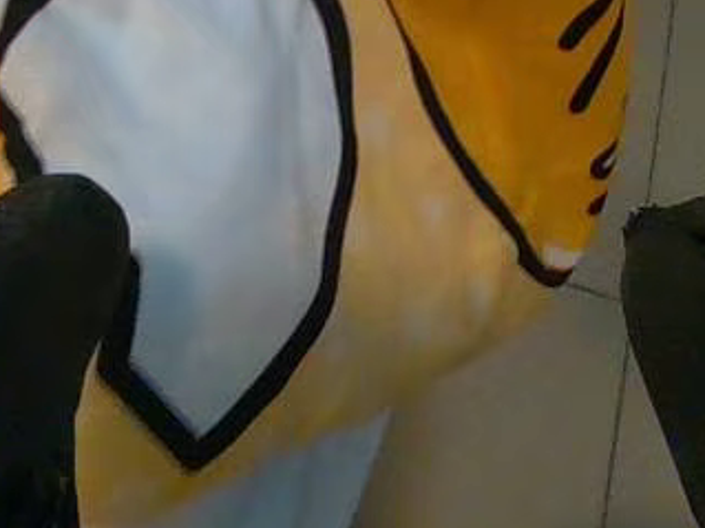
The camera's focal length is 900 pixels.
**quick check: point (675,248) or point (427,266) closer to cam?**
point (675,248)

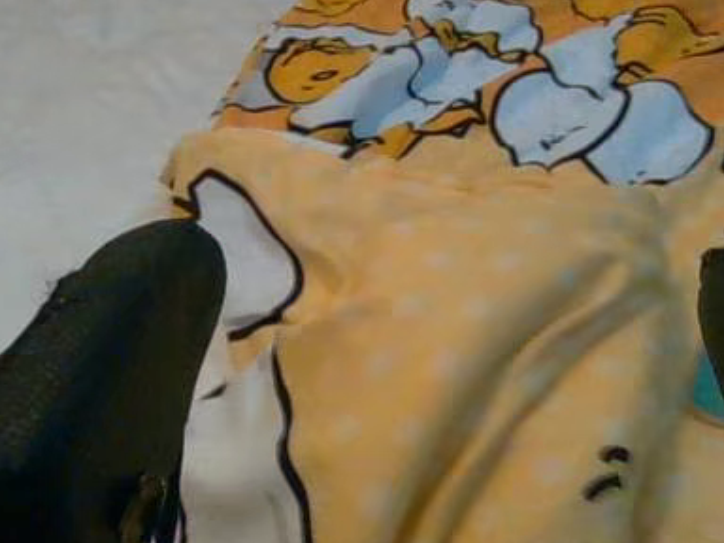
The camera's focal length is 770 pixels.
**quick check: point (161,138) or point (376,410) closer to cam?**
point (376,410)

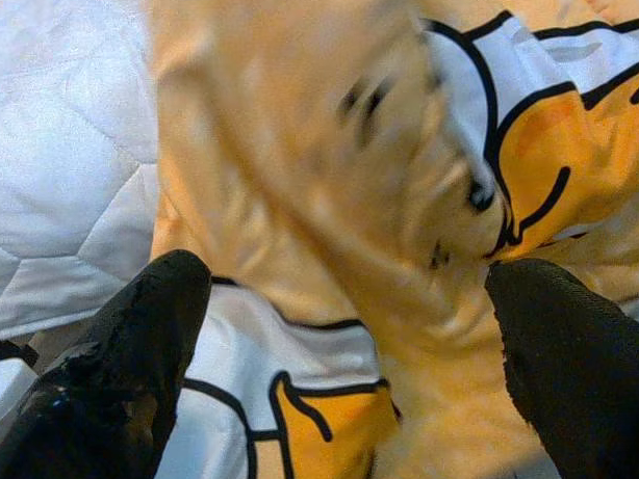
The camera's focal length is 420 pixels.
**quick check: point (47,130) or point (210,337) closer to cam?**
point (210,337)

